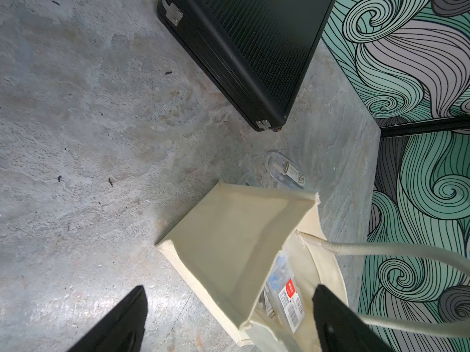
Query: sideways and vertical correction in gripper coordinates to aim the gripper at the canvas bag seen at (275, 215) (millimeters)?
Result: 44 mm right / 26 mm down.
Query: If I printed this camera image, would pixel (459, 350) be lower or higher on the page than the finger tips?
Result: Lower.
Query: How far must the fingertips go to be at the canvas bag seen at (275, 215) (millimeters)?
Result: About 105 mm.
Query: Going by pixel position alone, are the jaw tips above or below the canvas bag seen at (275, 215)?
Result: Below.
